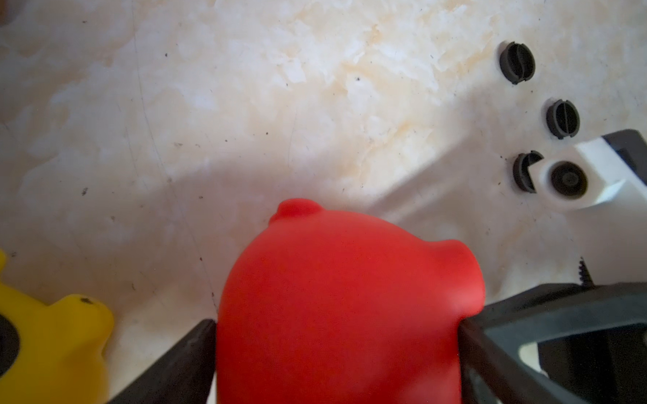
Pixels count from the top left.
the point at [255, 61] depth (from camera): 0.168 m.
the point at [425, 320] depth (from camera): 0.076 m.
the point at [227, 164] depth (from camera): 0.159 m.
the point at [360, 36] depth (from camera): 0.187 m.
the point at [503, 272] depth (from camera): 0.202 m.
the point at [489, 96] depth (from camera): 0.213 m.
